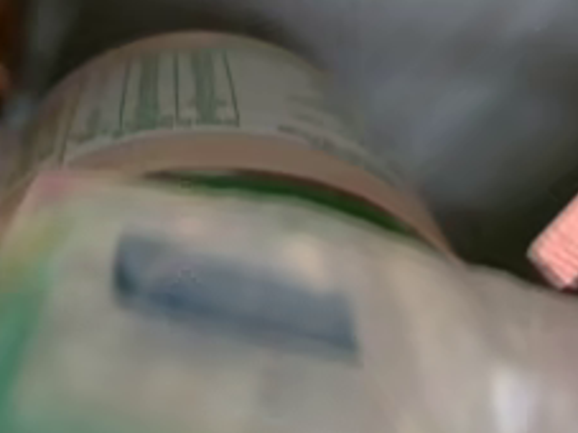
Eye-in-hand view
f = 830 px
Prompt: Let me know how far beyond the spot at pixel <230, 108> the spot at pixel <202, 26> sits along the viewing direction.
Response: 0.040 meters

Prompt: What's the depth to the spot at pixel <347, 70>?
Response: 0.150 meters

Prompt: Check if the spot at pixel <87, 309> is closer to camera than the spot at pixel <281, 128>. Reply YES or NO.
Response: YES

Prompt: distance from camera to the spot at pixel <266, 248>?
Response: 0.073 meters

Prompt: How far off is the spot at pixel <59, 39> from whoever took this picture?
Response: 0.139 meters

